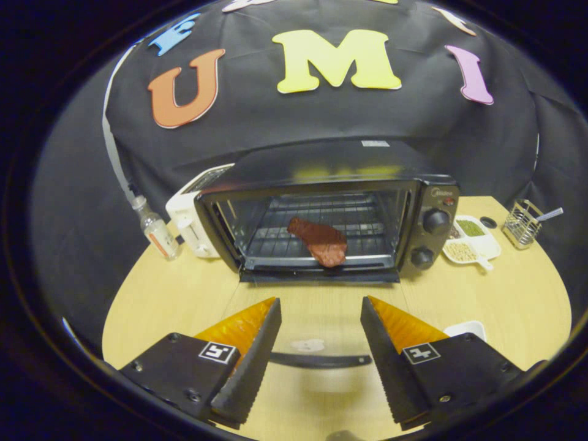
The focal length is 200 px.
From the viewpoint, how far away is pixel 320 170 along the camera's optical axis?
0.758ft

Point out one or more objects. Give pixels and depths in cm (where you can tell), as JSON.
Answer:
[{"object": "wire basket", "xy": [522, 223]}, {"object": "small bottle", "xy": [155, 228]}, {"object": "wire rack", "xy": [356, 223]}, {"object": "wooden table", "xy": [184, 294], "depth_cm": 32.9}]

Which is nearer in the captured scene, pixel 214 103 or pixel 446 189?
pixel 446 189

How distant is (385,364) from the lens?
0.07 m

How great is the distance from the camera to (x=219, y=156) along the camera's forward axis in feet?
1.81

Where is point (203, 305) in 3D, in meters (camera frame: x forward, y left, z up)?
(0.299, 0.172, -0.174)

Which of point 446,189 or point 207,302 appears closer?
point 446,189

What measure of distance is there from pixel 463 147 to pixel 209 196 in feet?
2.40

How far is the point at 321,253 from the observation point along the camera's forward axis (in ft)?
0.91

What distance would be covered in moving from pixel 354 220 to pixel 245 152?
1.292ft

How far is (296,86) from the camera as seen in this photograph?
428mm

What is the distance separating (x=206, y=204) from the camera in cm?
24.8

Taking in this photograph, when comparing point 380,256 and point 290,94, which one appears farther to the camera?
point 290,94

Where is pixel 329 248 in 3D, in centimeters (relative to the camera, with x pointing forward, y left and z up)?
(28.2, -5.1, -4.8)

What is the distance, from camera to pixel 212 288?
337 mm

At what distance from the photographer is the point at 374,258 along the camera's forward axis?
28.3 cm

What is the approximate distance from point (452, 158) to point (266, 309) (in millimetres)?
700

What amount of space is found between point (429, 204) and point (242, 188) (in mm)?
219
